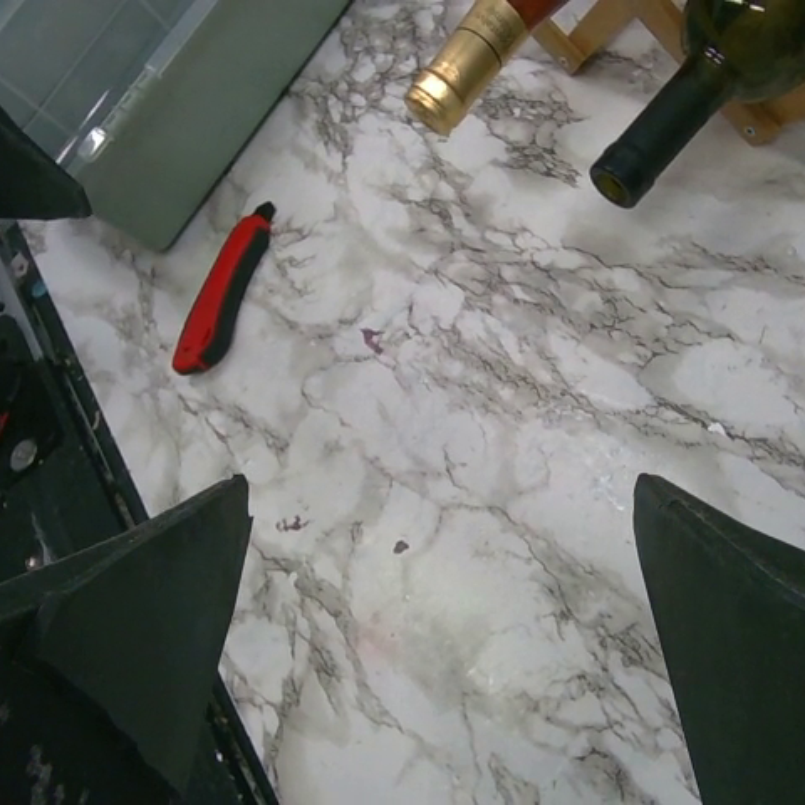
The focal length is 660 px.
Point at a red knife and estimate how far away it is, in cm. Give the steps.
Location: (203, 342)
Endpoints: (204, 280), (244, 295)
Apparent span = √((244 - 204)² + (295 - 280)²) = 43 px
Physical span ≈ 3.3 cm
Depth = focal length · physical span / apparent span = 660 · 3.3 / 43 = 50.7 cm
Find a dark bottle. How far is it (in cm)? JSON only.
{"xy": [752, 49], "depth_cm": 30.6}
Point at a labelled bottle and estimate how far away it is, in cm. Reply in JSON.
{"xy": [495, 25], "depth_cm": 30.6}
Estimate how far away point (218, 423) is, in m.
0.48
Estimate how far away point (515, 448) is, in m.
0.38
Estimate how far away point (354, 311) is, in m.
0.47
